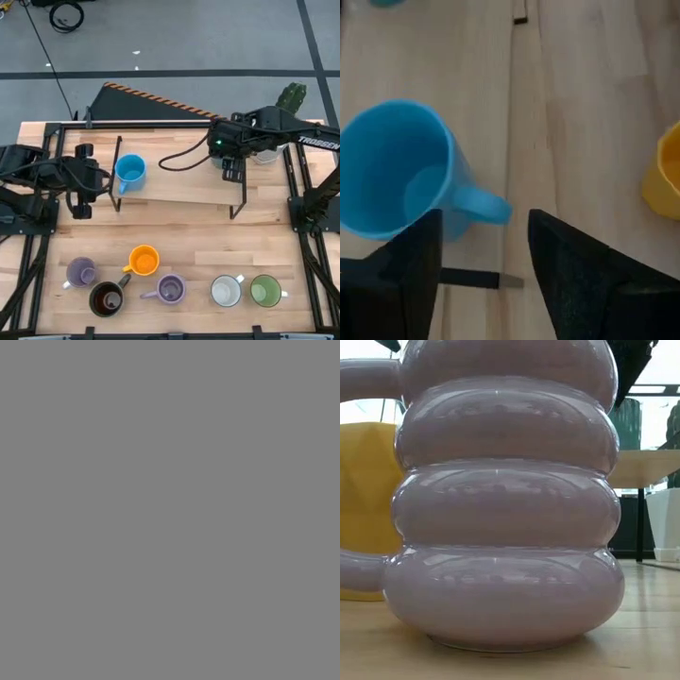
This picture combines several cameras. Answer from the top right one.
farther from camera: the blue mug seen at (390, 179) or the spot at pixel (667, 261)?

The spot at pixel (667, 261).

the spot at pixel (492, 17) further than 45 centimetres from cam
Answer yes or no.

No.

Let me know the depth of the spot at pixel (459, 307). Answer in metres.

Approximately 0.356 metres.

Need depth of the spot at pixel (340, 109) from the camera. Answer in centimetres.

Approximately 29.7 centimetres.

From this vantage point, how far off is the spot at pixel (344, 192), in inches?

Approximately 7.0 inches.

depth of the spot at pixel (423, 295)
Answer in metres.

Approximately 0.074 metres.

